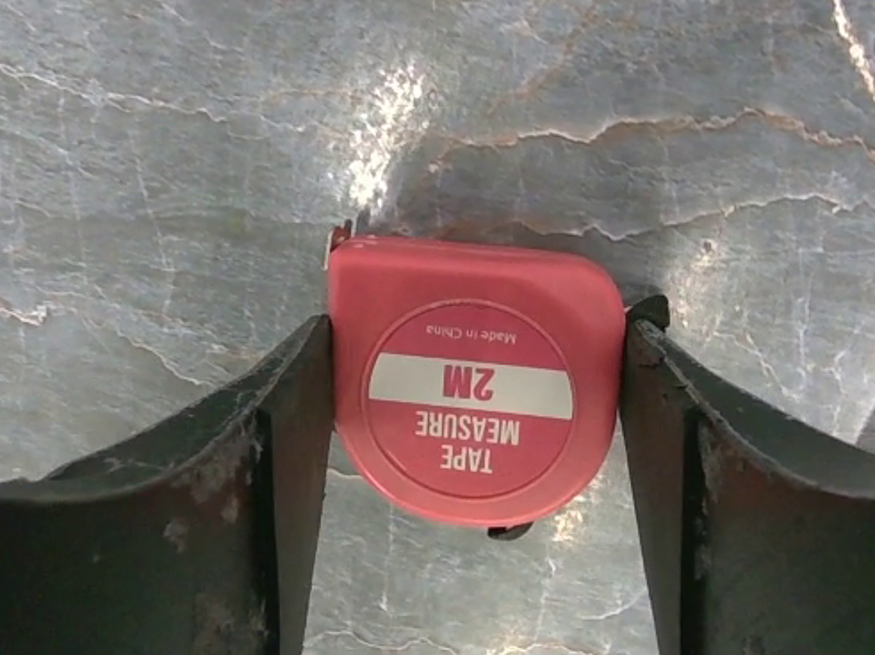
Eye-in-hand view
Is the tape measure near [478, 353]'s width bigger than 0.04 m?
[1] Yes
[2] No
[1]
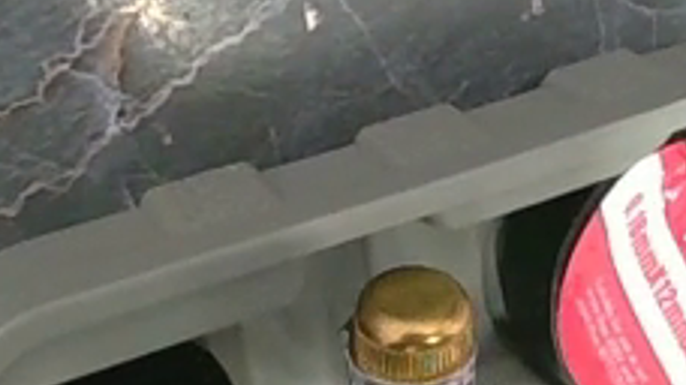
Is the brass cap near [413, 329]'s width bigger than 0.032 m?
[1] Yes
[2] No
[2]
